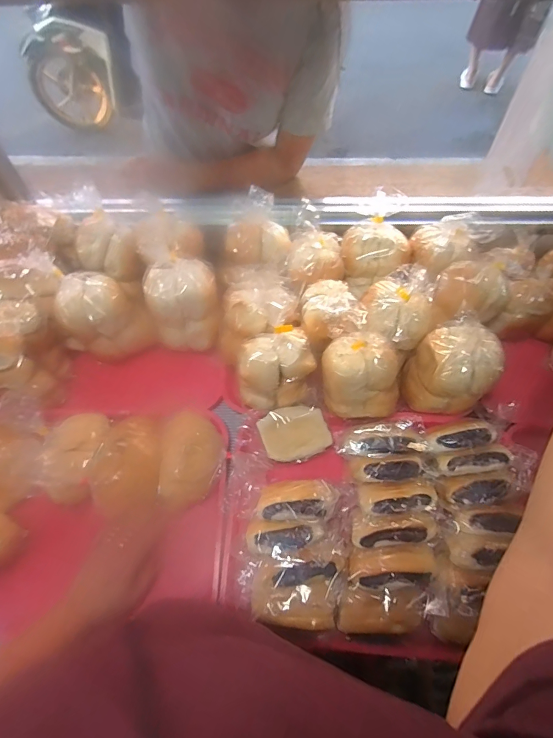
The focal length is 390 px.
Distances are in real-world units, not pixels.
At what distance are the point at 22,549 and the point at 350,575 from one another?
1.448ft

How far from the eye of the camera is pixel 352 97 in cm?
188.6

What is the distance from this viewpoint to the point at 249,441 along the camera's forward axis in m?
0.581

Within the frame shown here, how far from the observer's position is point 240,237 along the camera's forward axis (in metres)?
0.628

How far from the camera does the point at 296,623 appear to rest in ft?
1.540

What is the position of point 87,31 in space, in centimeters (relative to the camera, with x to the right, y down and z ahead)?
(-85.8, -153.2, 178.8)

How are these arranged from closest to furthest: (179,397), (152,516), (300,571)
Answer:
(300,571) < (152,516) < (179,397)

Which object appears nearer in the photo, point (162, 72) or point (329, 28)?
point (329, 28)

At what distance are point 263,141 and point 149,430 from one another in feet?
1.871

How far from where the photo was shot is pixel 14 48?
6.029 ft

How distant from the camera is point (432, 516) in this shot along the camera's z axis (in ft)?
1.659

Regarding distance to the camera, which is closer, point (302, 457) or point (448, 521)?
point (448, 521)

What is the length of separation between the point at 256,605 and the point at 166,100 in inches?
31.09

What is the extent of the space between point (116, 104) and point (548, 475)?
8.567 feet

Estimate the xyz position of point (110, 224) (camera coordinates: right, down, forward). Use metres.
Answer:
(-0.269, -0.234, 0.637)

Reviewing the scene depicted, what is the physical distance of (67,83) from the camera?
203.6 cm

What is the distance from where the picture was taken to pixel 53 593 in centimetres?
54.0

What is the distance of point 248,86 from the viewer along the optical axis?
62.7 centimetres

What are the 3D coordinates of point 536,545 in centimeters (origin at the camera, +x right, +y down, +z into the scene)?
(17.4, 11.7, 26.2)

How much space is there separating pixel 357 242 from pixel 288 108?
27.0 cm

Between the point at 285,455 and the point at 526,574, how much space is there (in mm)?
354

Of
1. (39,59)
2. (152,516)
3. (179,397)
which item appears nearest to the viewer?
(152,516)

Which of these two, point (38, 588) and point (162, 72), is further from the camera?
point (162, 72)
